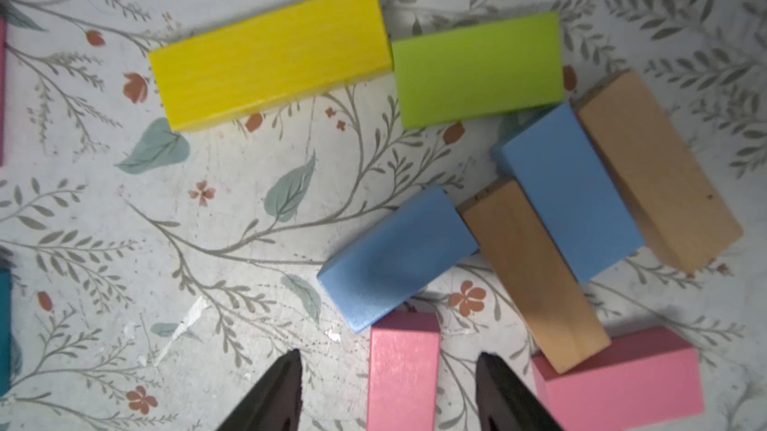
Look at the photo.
**To avoid crossing, the arm entering from the image's left edge should take which object, the light blue block near 422,239 or the pink block near 635,385? Answer in JSON.**
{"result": "the light blue block"}

**Would pushing the light blue block near 422,239 away from the pink block near 635,385 send it rightward in this image? Answer in JSON.**
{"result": "no"}

